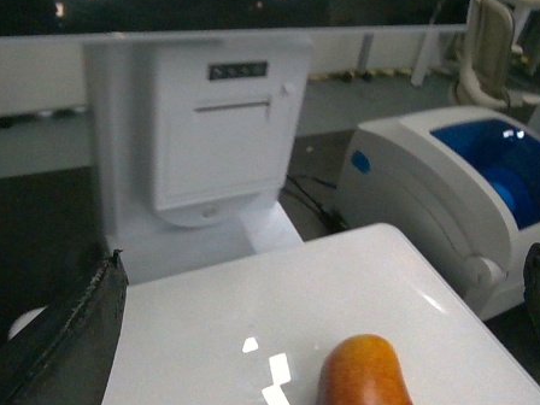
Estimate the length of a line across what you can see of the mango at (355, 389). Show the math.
Physical span ~ 5.5 cm
Edge pixels: (318, 389), (406, 389)
Apparent span = 406 - 318 = 88 px
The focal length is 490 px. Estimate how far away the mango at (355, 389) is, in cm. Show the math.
Distance = focal length * physical span / apparent span = 490 * 5.5 / 88 = 30.6 cm
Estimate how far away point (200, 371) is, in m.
0.343
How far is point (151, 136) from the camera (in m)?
0.367
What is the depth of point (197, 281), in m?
0.405
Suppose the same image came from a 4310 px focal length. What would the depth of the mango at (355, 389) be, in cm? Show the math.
Distance = focal length * physical span / apparent span = 4310 * 5.5 / 88 = 269.4 cm
